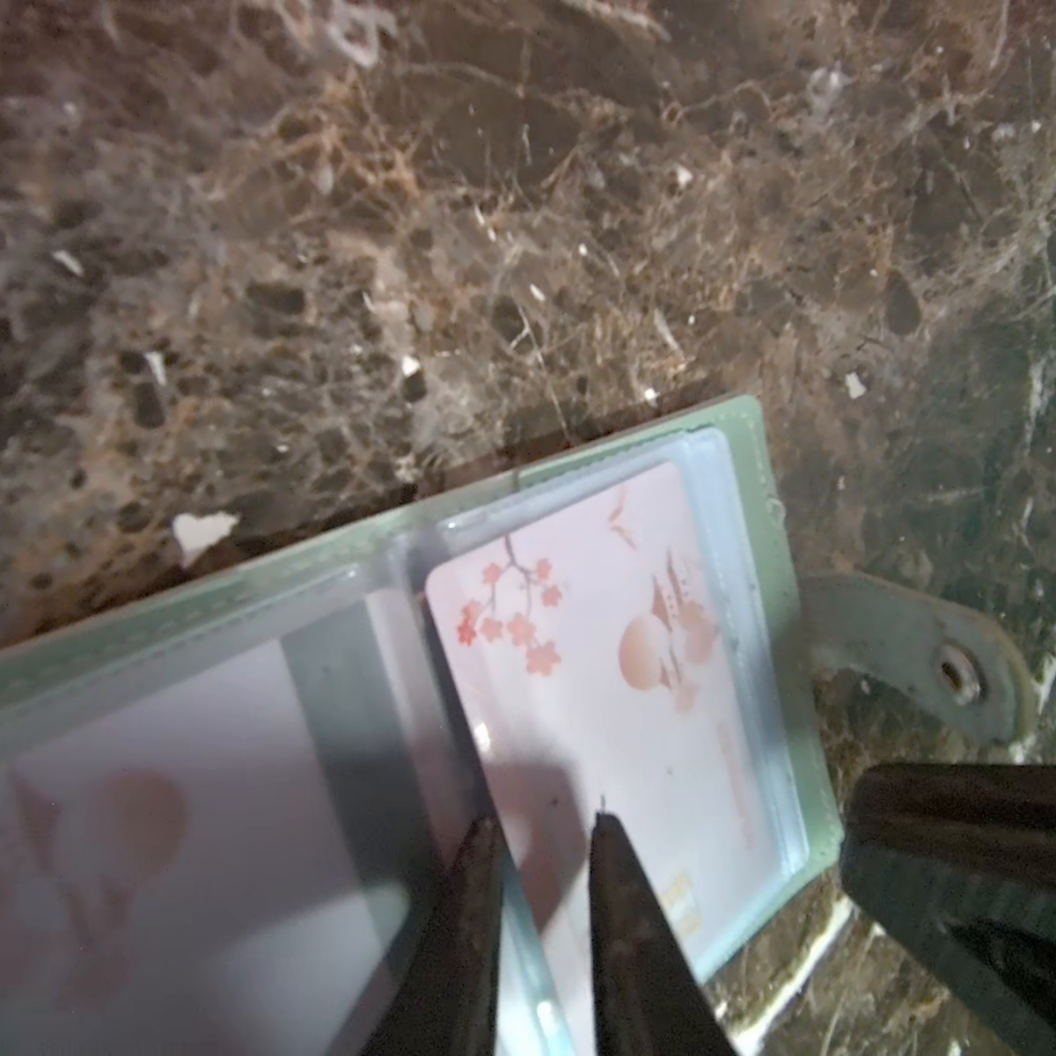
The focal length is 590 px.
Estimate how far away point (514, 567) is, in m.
0.097
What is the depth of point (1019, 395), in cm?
19.3
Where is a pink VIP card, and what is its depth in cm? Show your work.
Position in the image: (576, 610)
Edge pixels: (547, 517), (692, 956)
Apparent size = √((692 − 547)² + (956 − 517)²) = 462 px
Physical size ≈ 8.6 cm
Distance from the camera = focal length × physical size / apparent size = 590 × 8.6 / 462 = 11.0 cm
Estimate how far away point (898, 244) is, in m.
0.161
